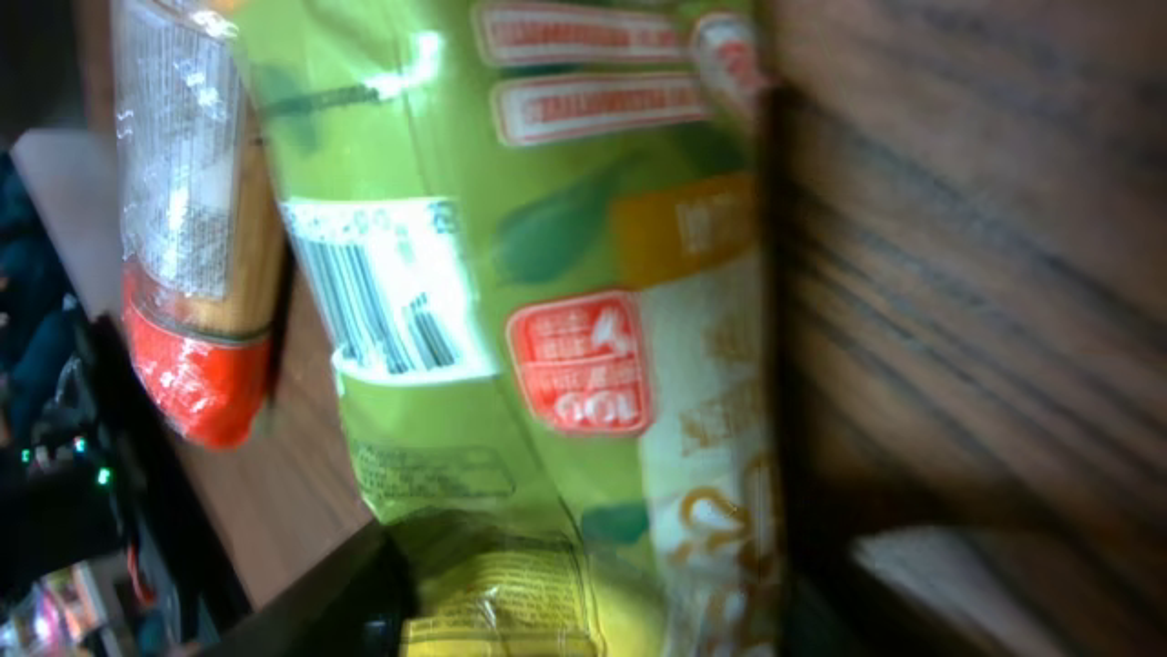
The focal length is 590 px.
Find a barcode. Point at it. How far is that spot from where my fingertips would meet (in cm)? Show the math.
Where the fingertips would meet: pixel (577, 543), depth ≈ 9.5 cm
Barcode: pixel (378, 254), depth ≈ 6.6 cm
Forward = object depth − fingertip depth = 6.6 − 9.5 = -2.9 cm
Right of the fingertips ≈ -2.2 cm
Down from the fingertips ≈ -4.3 cm
Total distance = √(forward² + right² + down²) = √((-2.9)² + (-2.2)² + (-4.3)²) = 5.6 cm
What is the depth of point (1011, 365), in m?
0.07
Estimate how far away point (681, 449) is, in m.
0.07
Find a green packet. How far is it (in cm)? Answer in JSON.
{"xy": [513, 157], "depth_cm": 6.0}
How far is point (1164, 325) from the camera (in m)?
0.06
